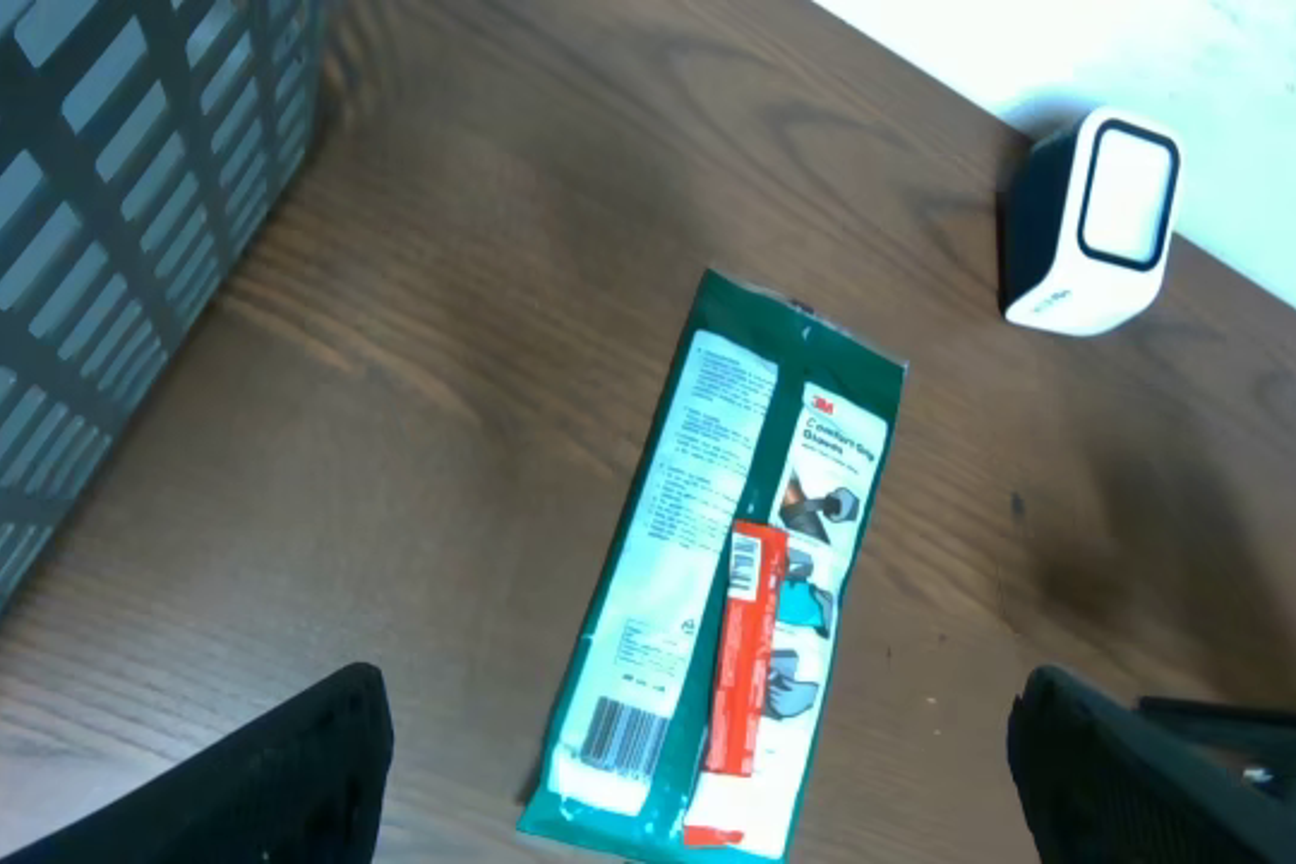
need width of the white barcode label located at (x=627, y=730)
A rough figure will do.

The white barcode label located at (x=627, y=730) measures 36 millimeters across.

